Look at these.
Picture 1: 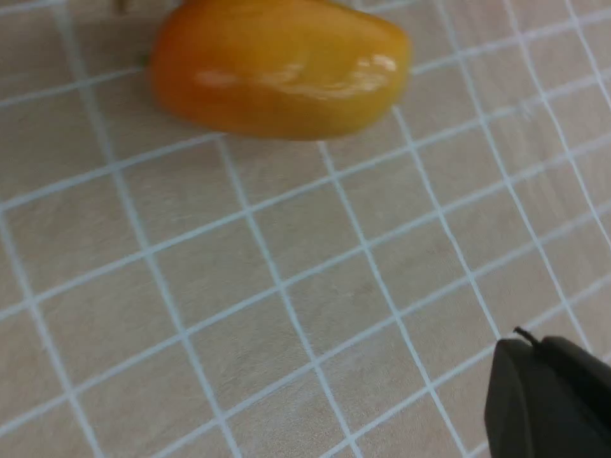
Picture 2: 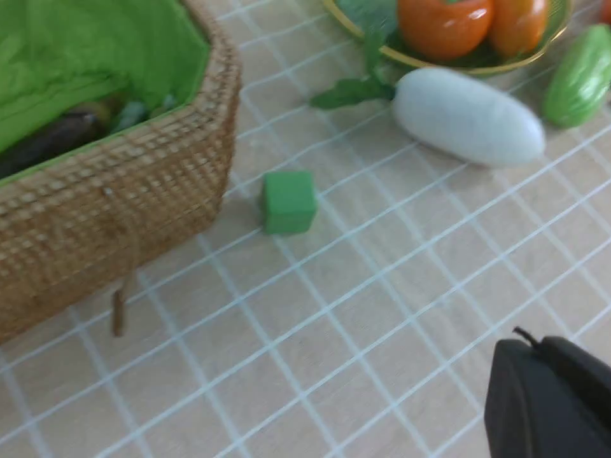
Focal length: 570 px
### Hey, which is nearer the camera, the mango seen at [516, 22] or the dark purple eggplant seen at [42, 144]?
the dark purple eggplant

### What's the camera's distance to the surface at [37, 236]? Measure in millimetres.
about 304 mm

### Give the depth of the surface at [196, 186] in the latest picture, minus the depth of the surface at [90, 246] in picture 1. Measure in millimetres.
123 mm

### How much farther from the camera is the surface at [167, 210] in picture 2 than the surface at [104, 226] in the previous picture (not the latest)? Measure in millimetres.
118 mm

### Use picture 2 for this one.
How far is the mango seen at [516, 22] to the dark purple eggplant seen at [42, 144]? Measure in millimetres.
about 400 mm

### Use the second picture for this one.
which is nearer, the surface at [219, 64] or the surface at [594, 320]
the surface at [219, 64]

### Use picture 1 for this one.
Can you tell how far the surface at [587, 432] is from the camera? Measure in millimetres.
about 85 mm

